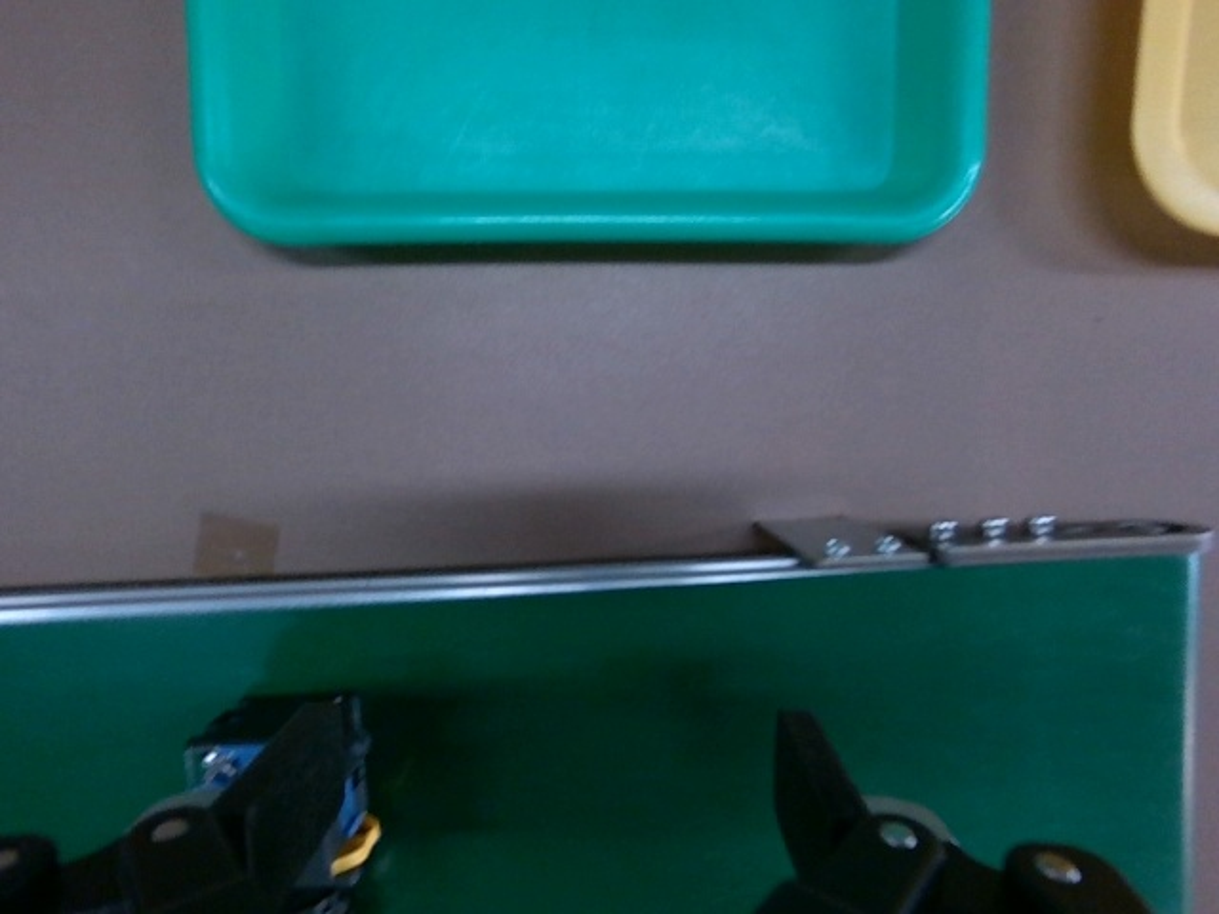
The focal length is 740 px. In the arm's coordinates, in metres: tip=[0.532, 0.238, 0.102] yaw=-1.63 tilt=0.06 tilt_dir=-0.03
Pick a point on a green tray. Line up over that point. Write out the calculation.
Green tray: at (366, 122)
Where the gripper would land: (573, 672)
Error right in the image: about -0.071 m
Error up in the image: about 0.173 m
Image right, in the arm's axes = (cos(yaw), sin(yaw)) = (cos(-1.63), sin(-1.63)) = (-0.059, -0.998)
Image up, in the arm's axes = (-sin(yaw), cos(yaw)) = (0.998, -0.059)
Move = error right * image right + error up * image up = -0.071 * (-0.059, -0.998) + 0.173 * (0.998, -0.059) = (0.177, 0.061) m
New position = tip + move = (0.532, 0.238) + (0.177, 0.061) = (0.709, 0.299) m
Length of the move = sqrt(0.177^2 + 0.061^2) = 0.187 m
Lined up before moving (within 0.02 m)? 0.187 >= 0.02, so no
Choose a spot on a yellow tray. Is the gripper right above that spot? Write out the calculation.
Yellow tray: at (1178, 42)
Where the gripper would land: (573, 672)
Error right in the image: about 0.190 m
Error up in the image: about 0.183 m
Image right, in the arm's axes = (cos(yaw), sin(yaw)) = (cos(-1.63), sin(-1.63)) = (-0.059, -0.998)
Image up, in the arm's axes = (-sin(yaw), cos(yaw)) = (0.998, -0.059)
Move = error right * image right + error up * image up = 0.190 * (-0.059, -0.998) + 0.183 * (0.998, -0.059) = (0.171, -0.200) m
New position = tip + move = (0.532, 0.238) + (0.171, -0.200) = (0.703, 0.038) m
Length of the move = sqrt(0.171^2 + (-0.200)^2) = 0.263 m
Lined up (within 0.02 m)? 0.263 >= 0.02, so no
